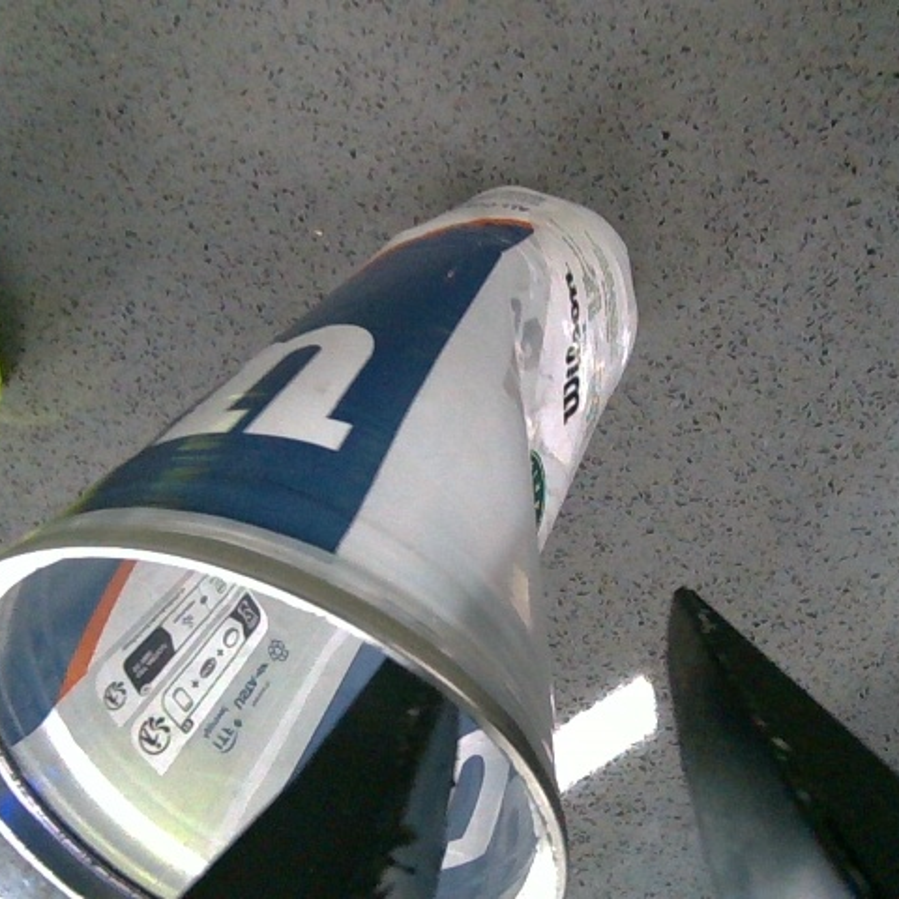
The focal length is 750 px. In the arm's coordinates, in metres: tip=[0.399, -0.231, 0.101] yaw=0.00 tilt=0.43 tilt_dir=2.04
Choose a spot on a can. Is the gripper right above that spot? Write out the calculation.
Can: pixel (390, 392)
Spot straight below the gripper: (549, 617)
Gap right in the picture ≈ -0.022 m
Gap up in the picture ≈ 0.030 m
Picture right, in the arm's axes = (cos(yaw), sin(yaw)) = (cos(0.00), sin(0.00)) = (1.000, 0.000)
Picture up, in the arm's axes = (-sin(yaw), cos(yaw)) = (0.000, 1.000)
Move = gap right × picture right + gap up × picture up = -0.022 × (1.000, 0.000) + 0.030 × (0.000, 1.000) = (-0.022, 0.030) m
Goal = tip + move = (0.399, -0.231) + (-0.022, 0.030) = (0.377, -0.201) m
Distance to move = √((-0.022)² + 0.030²) = 0.037 m
Lined up (within 0.02 m)? 0.037 ≥ 0.02, so no
